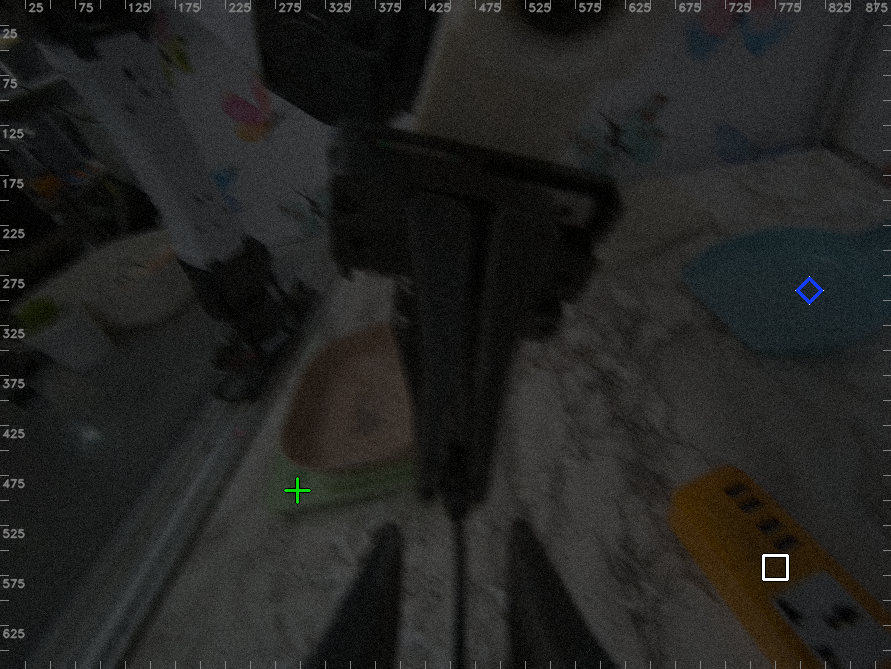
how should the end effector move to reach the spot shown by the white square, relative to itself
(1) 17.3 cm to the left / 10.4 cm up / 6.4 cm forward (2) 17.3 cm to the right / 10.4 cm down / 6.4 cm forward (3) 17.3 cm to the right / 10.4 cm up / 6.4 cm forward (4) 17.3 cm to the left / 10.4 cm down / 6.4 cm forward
2
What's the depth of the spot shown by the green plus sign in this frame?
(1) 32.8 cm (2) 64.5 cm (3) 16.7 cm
1
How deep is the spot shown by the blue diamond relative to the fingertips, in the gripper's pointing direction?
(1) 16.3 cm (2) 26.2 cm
2
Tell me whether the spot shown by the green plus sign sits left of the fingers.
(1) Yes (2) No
1
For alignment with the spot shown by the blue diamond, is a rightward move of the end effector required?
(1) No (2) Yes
2
